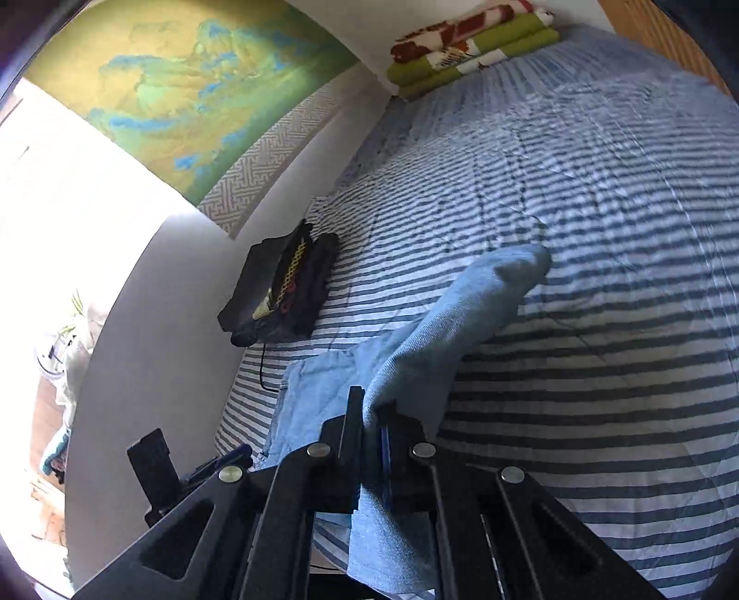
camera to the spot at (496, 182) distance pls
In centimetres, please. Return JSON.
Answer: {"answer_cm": 41.7}
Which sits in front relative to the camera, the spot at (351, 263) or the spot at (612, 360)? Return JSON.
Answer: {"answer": "spot at (612, 360)"}
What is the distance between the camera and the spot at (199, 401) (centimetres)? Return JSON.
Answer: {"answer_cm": 66.7}
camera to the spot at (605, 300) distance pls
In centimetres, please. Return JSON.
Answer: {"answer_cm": 21.8}
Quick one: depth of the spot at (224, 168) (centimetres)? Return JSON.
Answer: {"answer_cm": 70.1}
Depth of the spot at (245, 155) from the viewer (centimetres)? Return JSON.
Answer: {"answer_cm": 74.8}
